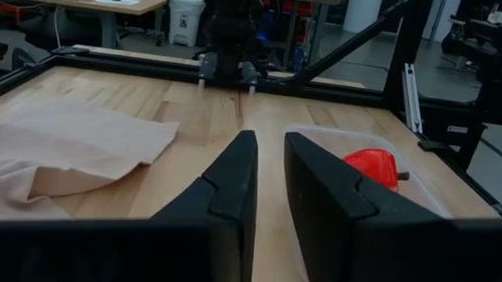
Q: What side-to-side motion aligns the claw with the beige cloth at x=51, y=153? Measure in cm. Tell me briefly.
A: Estimate: 23.0 centimetres to the left.
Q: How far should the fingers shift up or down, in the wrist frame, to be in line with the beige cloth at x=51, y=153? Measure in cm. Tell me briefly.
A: 15.7 centimetres down in the tool frame.
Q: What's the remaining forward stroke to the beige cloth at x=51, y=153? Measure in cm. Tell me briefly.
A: Approx. 26.7 centimetres.
